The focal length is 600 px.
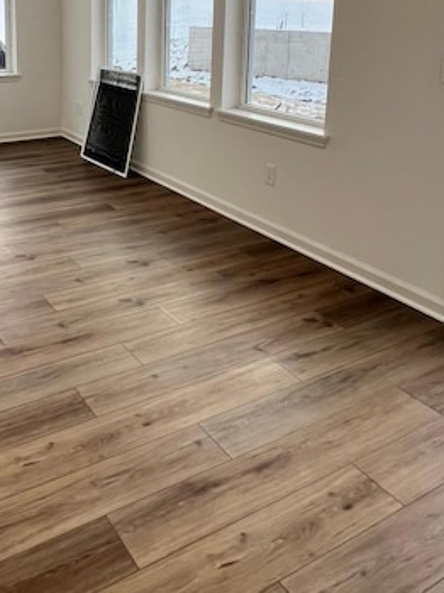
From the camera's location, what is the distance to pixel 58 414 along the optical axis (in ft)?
7.12

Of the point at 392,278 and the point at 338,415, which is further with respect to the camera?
the point at 392,278

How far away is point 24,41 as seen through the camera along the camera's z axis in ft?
17.0

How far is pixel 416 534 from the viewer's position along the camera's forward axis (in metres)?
1.95

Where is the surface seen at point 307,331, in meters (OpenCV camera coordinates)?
(0.34, 0.11, 2.83)

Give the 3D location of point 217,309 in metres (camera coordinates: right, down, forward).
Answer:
(-0.04, 0.03, 2.92)

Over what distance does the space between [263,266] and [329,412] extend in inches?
46.0

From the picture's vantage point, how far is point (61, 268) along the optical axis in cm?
315

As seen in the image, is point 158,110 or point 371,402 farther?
point 158,110

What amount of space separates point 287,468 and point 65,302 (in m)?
1.26

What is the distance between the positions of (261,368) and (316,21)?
190cm

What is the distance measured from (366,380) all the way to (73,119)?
13.6ft

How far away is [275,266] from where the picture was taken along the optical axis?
340 centimetres

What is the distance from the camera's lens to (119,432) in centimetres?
213

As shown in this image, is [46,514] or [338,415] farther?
[338,415]

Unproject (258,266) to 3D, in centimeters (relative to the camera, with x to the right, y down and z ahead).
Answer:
(17, -19, 338)

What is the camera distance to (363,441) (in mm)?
2252

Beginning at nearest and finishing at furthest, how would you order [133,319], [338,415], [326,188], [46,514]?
[46,514] → [338,415] → [133,319] → [326,188]

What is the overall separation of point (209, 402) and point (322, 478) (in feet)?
1.45

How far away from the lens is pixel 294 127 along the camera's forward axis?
340 centimetres

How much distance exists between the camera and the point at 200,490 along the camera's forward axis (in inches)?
77.6

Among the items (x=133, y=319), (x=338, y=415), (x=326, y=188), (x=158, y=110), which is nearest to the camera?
(x=338, y=415)

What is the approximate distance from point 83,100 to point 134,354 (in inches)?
141
